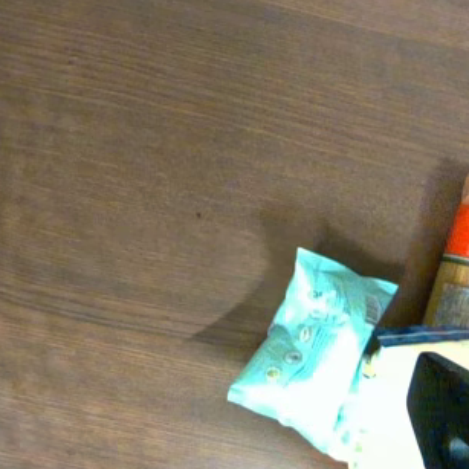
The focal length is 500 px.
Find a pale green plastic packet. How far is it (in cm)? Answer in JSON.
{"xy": [297, 381], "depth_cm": 33.2}
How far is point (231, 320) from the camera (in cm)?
37.7
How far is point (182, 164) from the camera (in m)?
0.380
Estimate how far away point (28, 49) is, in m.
0.378
